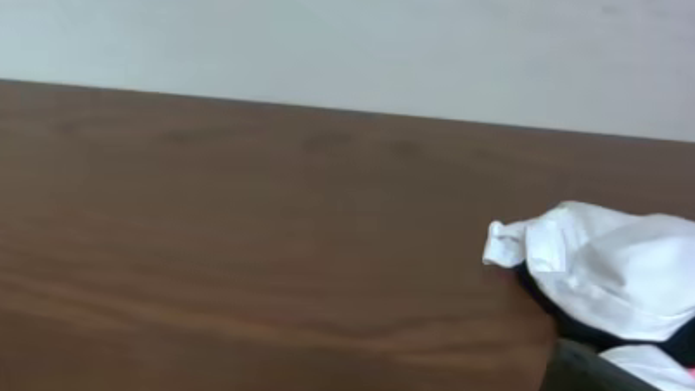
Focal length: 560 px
**does the spot at [559, 303] sit further than 20 centimeters away from the lens
a. Yes
b. No**
a.

**does the spot at [618, 47] sit further than 100 centimeters away from the lens
a. Yes
b. No**
b.

**does the spot at [248, 121] sit further than 89 centimeters away from the lens
a. Yes
b. No**
b.

**does the spot at [341, 144] sit further than 110 centimeters away from the lens
a. No
b. Yes**
a.

**does the spot at [263, 298] sit further than 50 centimeters away from the lens
a. Yes
b. No**
b.

**does the spot at [12, 201] sit further than 81 centimeters away from the lens
a. Yes
b. No**
b.

**For this image, determine the depth of the spot at [363, 6].
a. 123.0 centimeters
b. 82.2 centimeters
c. 54.9 centimeters**
c.

**how far apart the spot at [363, 6] and the spot at [248, 121]
a. 32.5 centimeters
b. 16.0 centimeters**
b.

